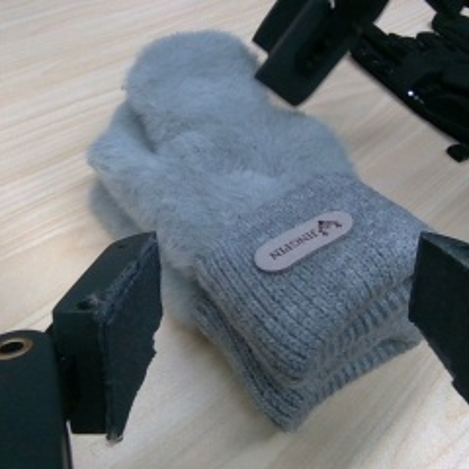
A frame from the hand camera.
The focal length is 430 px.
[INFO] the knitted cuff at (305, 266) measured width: 0.077 m
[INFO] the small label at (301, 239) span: 0.042 m
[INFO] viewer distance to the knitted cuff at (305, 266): 0.150 m
